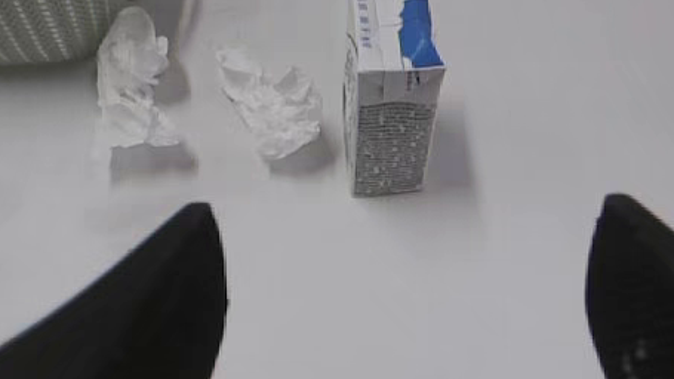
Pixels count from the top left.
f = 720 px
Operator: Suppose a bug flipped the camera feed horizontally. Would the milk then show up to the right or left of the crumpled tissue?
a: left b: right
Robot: a
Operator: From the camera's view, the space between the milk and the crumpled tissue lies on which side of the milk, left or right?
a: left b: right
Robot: a
